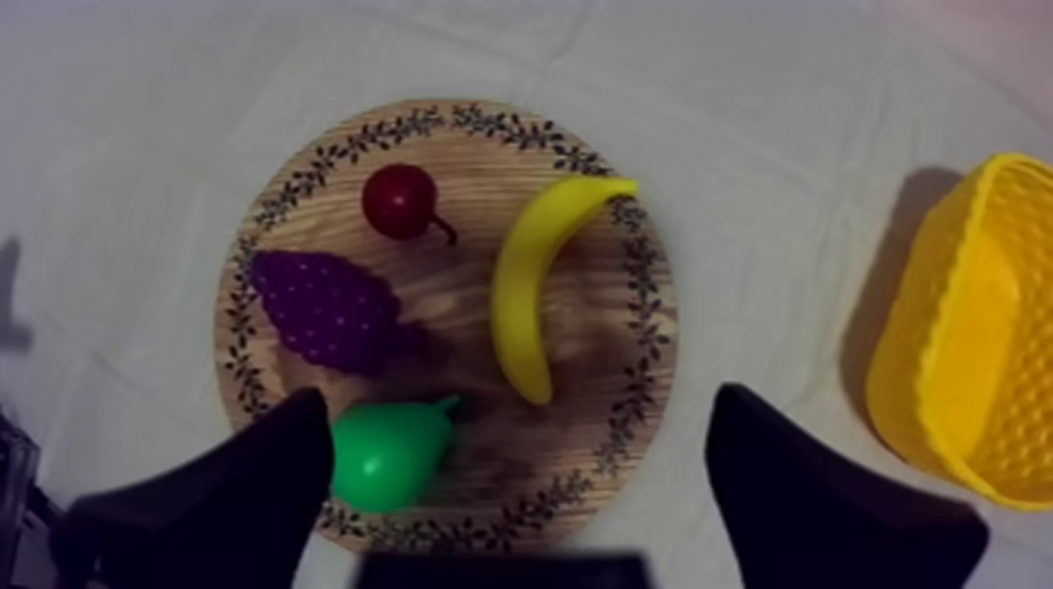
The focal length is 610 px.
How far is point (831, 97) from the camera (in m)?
0.405
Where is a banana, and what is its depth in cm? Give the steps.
Pixel: (533, 282)
Edge pixels: (504, 374), (588, 176)
Apparent span = √((588 − 504)² + (374 − 176)²) = 215 px
Actual span ≈ 12.7 cm
Depth = focal length × actual span / apparent span = 610 × 12.7 / 215 = 36.0 cm
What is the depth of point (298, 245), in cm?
38.1
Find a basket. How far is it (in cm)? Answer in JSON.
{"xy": [972, 361], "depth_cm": 38.2}
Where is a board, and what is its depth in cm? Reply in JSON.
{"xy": [635, 235], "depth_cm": 37.7}
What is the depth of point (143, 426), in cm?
36.7
